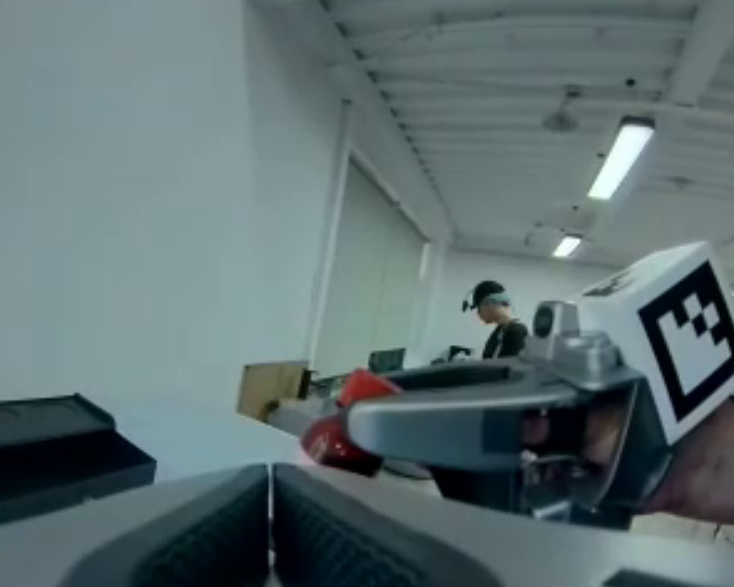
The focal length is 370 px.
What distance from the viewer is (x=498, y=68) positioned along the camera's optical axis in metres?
2.056

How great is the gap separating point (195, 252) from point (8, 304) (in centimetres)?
69.4

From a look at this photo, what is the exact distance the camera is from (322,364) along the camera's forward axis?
2.749 m

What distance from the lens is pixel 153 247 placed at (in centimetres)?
110.4

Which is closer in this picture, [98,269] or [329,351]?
[98,269]

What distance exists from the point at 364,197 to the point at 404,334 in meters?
2.236

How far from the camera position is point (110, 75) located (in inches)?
32.99

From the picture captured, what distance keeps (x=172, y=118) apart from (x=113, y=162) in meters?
0.293

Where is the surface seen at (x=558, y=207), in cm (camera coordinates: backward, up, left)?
(-389.9, 87.9, -204.1)

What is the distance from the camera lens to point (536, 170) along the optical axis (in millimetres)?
3220

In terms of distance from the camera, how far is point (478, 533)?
0.249 feet

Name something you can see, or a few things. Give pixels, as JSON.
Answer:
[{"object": "black box", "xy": [41, 453]}]

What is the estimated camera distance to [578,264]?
4936 millimetres

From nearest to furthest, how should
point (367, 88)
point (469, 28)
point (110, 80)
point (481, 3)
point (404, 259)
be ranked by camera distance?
1. point (110, 80)
2. point (481, 3)
3. point (469, 28)
4. point (367, 88)
5. point (404, 259)

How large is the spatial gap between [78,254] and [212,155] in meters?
0.659

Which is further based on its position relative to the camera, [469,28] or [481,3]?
[469,28]

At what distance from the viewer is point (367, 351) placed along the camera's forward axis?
3634 millimetres

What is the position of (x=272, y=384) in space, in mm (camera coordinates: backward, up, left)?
(-1890, -481, 481)
